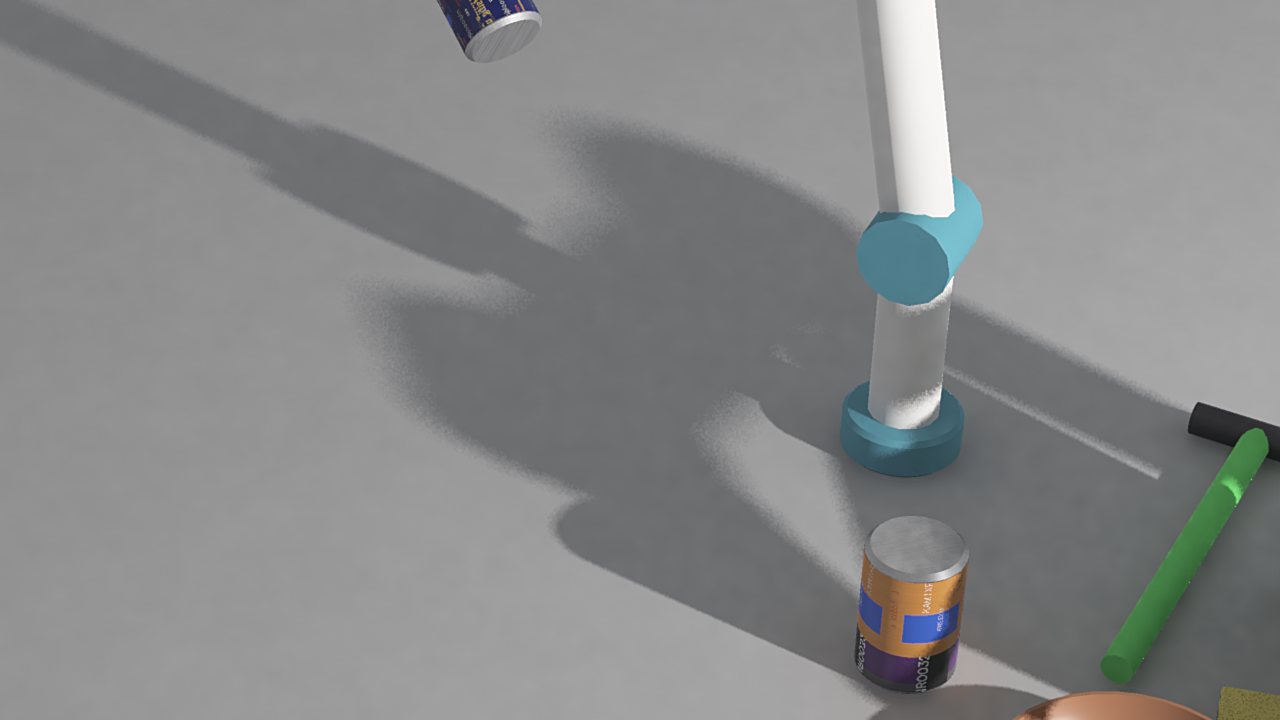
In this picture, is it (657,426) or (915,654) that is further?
(657,426)

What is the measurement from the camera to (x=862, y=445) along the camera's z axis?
2244mm

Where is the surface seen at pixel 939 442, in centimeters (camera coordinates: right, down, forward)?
(23.5, 6.5, 223.5)

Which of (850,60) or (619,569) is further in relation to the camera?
(850,60)

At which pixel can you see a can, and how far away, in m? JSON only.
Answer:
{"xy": [911, 604], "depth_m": 1.986}

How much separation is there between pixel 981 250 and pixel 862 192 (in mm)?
138

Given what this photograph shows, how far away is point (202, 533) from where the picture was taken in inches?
85.36

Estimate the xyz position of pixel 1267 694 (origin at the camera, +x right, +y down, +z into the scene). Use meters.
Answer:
(0.443, 0.236, 2.008)

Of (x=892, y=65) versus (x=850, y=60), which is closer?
(x=892, y=65)

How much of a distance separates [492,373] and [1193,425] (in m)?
0.573

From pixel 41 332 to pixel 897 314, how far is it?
0.728m

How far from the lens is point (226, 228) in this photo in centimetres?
252.5

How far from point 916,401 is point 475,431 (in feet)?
1.163

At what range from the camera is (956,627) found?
2.019 m

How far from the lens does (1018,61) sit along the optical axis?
2816 mm

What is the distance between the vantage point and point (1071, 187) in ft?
8.597

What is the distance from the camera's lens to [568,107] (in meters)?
2.718

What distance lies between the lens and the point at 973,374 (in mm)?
2369
